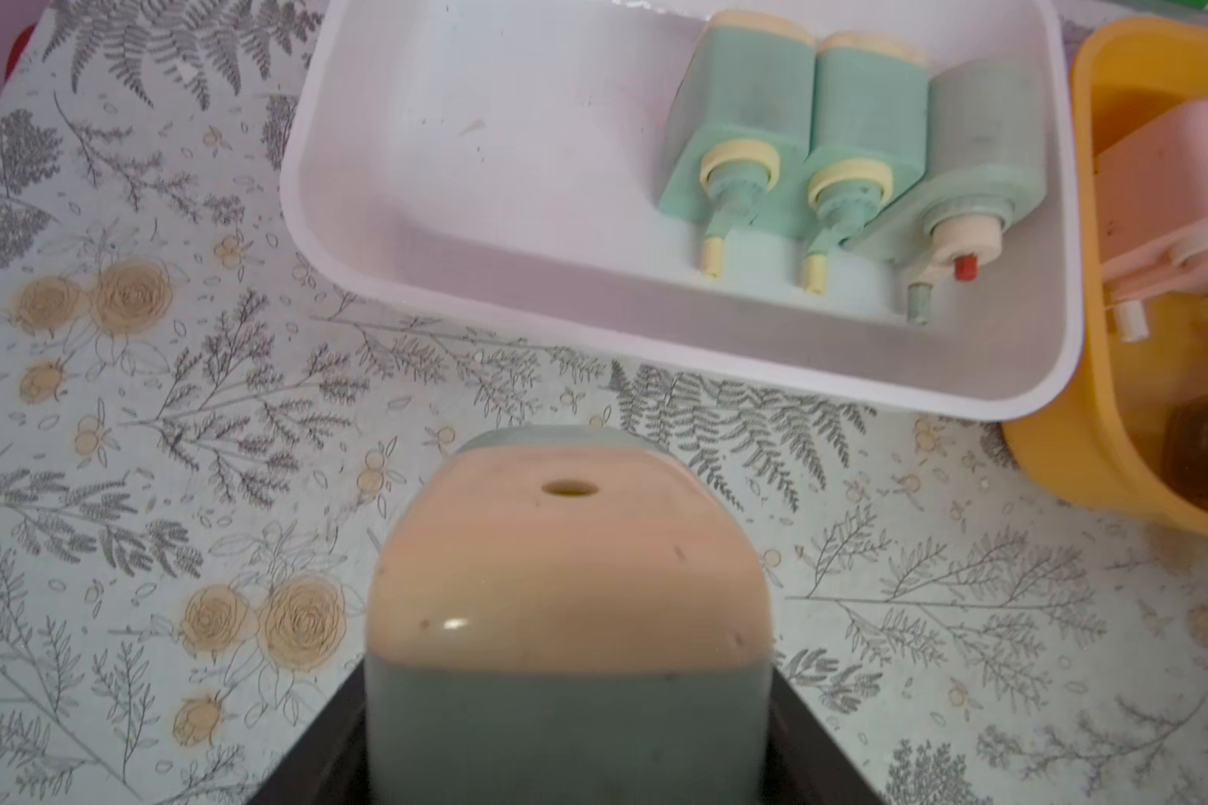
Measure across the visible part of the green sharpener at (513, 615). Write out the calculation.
Real size: about 5.3 cm
Edge pixels: (366, 615), (771, 615)
Apparent size = 771 - 366 = 405 px
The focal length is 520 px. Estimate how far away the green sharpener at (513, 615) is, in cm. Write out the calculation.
Distance = focal length * real size / apparent size = 520 * 5.3 / 405 = 6.8 cm
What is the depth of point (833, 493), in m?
0.272
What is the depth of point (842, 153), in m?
0.234
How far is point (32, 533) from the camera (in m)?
0.248
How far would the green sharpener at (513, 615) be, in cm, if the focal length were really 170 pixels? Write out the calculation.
Distance = focal length * real size / apparent size = 170 * 5.3 / 405 = 2.2 cm
